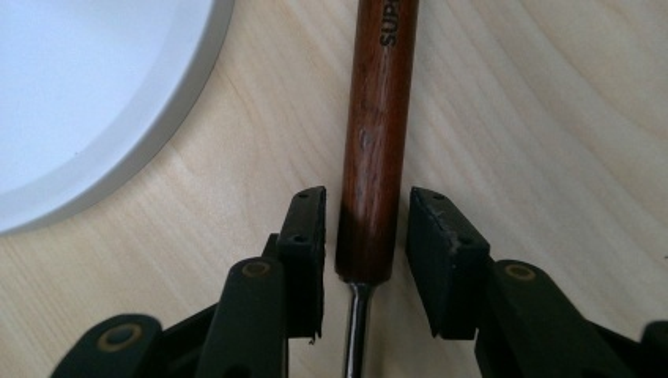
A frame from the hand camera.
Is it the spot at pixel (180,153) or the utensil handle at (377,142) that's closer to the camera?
utensil handle at (377,142)
